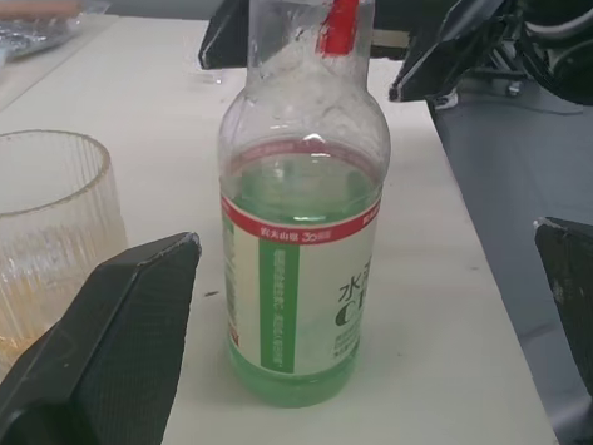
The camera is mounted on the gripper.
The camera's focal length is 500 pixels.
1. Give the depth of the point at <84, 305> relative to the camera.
2.7 inches.
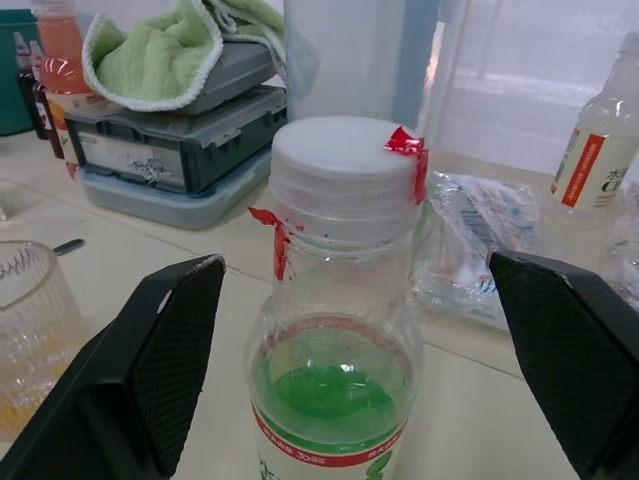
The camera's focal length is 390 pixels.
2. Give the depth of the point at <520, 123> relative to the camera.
24.2 inches.
